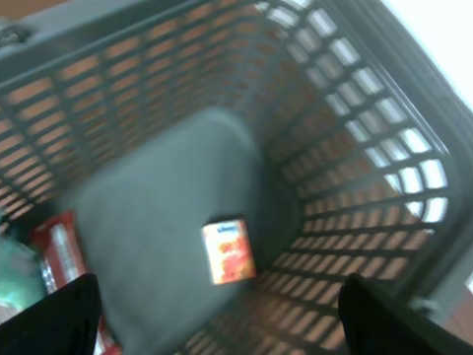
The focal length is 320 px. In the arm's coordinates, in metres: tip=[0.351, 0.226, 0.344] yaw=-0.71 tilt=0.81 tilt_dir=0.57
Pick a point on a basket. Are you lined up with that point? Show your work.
Basket: pixel (165, 114)
Going straight down, the gripper lands at: (140, 280)
Gap right in the image ≈ 0.008 m
Gap up in the image ≈ 0.193 m
Image right, in the arm's axes = (cos(yaw), sin(yaw)) = (cos(-0.71), sin(-0.71)) = (0.758, -0.652)
Image up, in the arm's axes = (-sin(yaw), cos(yaw)) = (0.652, 0.758)
Move = gap right · image right + gap up · image up = 0.008 · (0.758, -0.652) + 0.193 · (0.652, 0.758) = (0.132, 0.141) m
Target = tip + move = (0.351, 0.226) + (0.132, 0.141) = (0.483, 0.367) m
Length of the move = √(0.132² + 0.141²) = 0.193 m
Lined up (within 0.02 m)? 0.193 ≥ 0.02, so no
